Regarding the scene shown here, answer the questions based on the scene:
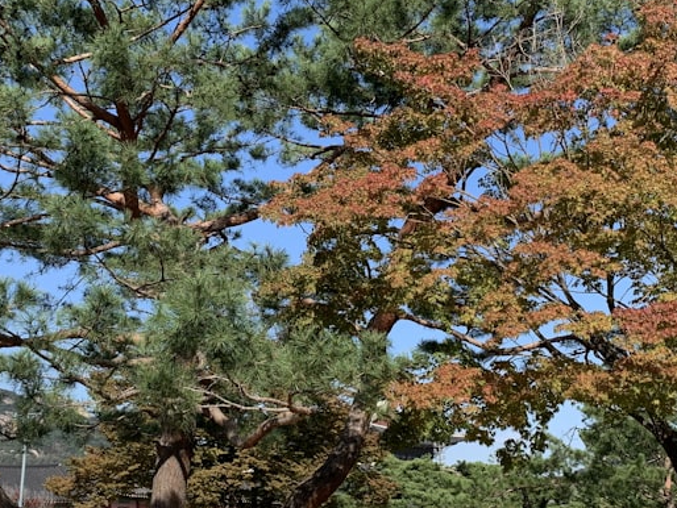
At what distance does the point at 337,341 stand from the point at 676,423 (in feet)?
17.9

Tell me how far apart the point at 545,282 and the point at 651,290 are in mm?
976

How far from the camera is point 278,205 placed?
31.0 ft

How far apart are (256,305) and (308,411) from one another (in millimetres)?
1393

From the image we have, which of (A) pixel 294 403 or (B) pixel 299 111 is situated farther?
(B) pixel 299 111

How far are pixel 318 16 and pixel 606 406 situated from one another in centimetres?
619

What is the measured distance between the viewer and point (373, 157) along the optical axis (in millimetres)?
9369

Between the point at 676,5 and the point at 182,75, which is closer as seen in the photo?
the point at 676,5

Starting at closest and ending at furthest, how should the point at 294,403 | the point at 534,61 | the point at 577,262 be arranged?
1. the point at 577,262
2. the point at 294,403
3. the point at 534,61

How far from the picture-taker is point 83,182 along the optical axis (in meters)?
9.07

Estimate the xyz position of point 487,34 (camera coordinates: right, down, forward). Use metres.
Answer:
(1.87, -2.75, 11.15)

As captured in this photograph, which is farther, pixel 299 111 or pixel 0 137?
pixel 299 111

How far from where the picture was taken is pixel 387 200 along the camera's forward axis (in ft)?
27.4

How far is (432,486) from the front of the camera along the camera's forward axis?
38.5 meters

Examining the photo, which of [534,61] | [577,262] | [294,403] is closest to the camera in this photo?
[577,262]

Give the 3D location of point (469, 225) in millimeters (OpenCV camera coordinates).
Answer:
(1169, -252, 7932)

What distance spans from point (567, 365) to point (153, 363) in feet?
11.6

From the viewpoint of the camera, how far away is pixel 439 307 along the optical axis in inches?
340

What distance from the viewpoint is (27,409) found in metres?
8.42

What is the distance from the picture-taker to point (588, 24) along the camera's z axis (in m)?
10.6

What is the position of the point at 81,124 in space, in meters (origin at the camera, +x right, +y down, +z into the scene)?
(-2.63, -1.32, 8.83)

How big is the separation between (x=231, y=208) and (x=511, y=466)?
209 inches

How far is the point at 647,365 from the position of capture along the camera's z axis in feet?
22.2
